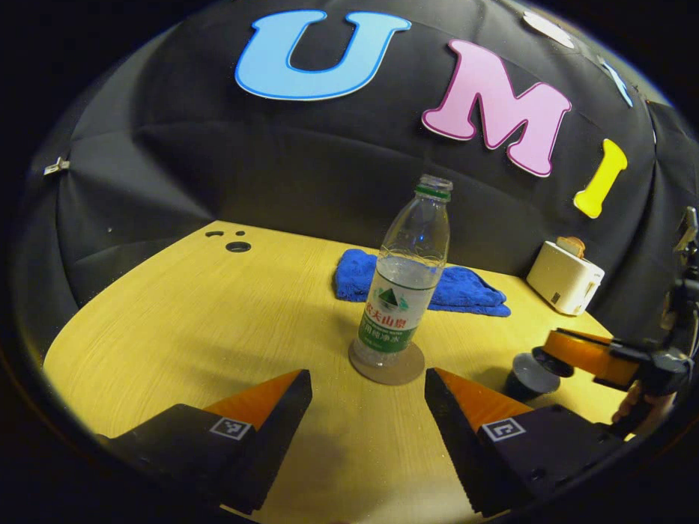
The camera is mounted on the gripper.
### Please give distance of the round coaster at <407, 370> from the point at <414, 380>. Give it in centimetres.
1.9

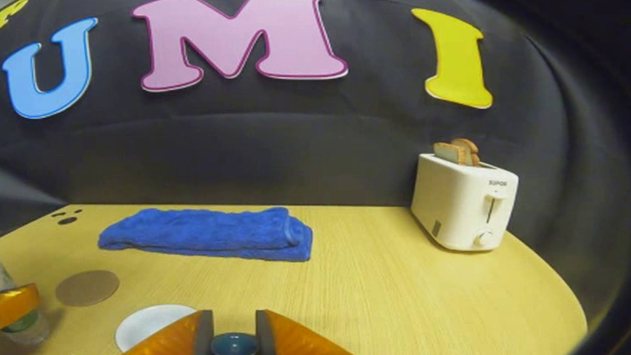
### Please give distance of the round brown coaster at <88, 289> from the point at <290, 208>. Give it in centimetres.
44.6

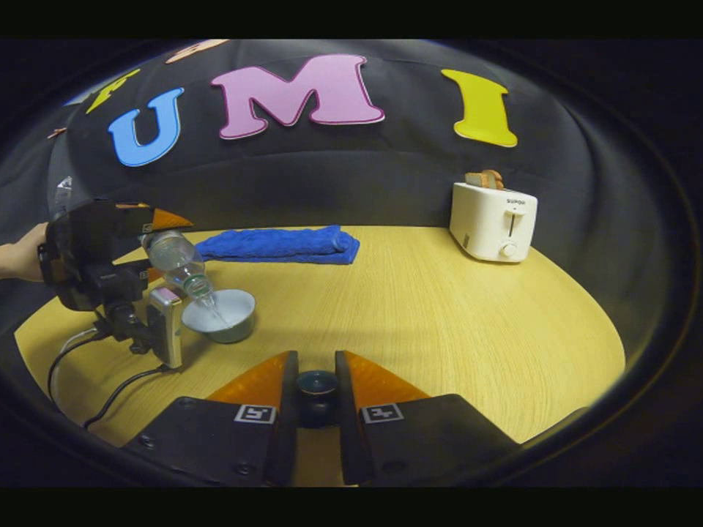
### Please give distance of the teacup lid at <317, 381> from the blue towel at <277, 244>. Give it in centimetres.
41.7

